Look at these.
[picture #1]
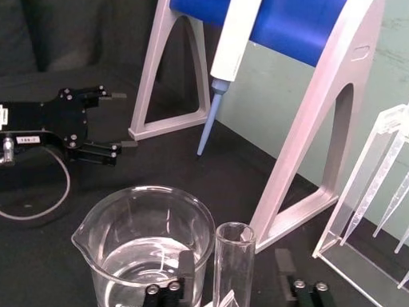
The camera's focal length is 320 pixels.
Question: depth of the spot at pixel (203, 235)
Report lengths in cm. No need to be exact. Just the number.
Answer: 25

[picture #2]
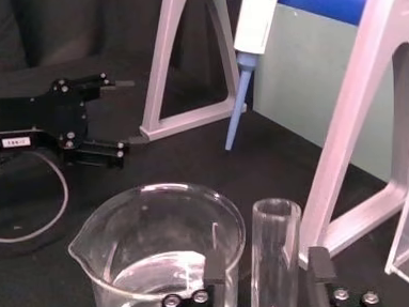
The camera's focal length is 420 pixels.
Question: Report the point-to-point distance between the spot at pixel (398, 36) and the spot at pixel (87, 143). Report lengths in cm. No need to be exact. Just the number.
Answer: 27

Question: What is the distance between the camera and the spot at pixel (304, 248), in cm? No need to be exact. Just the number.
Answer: 37

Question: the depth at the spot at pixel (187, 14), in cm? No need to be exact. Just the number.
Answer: 93

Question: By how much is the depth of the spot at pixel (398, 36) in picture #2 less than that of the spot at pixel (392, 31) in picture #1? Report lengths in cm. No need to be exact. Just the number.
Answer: 31

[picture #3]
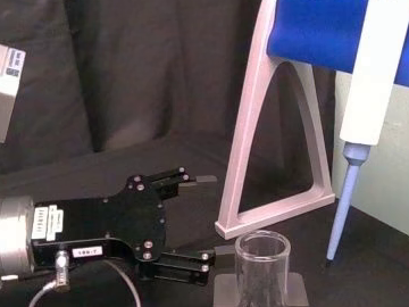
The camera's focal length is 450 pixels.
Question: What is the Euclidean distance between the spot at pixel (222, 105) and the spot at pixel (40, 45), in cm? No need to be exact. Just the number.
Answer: 34

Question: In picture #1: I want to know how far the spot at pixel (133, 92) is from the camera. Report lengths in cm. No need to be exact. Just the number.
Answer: 70

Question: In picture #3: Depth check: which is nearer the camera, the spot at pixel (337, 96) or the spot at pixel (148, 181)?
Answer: spot at pixel (148, 181)

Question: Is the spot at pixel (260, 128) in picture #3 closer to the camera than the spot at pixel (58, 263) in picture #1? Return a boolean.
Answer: false

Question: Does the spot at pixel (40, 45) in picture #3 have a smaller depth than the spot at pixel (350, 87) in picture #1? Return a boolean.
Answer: false

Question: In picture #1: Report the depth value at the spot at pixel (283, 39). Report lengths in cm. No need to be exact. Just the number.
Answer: 32

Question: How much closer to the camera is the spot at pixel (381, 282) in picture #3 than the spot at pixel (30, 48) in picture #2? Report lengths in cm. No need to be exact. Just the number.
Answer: 34

